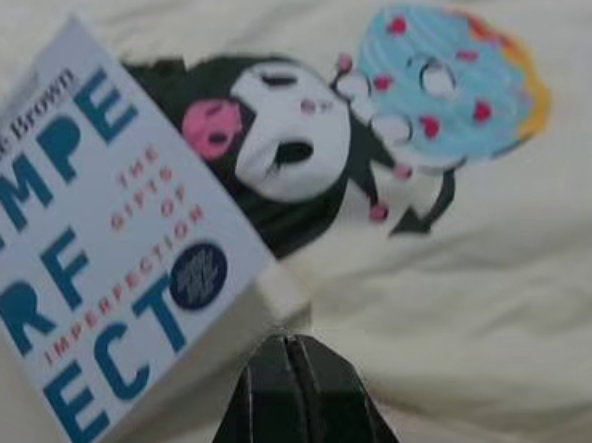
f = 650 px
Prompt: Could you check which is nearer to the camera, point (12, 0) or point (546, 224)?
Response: point (546, 224)

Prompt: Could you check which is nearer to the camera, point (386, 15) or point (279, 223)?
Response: point (279, 223)

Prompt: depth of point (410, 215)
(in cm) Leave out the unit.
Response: 35.4

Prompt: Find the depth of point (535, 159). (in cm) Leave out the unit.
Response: 37.2

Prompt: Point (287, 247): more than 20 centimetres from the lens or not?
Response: yes

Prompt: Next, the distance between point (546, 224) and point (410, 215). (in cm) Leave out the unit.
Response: 6.6

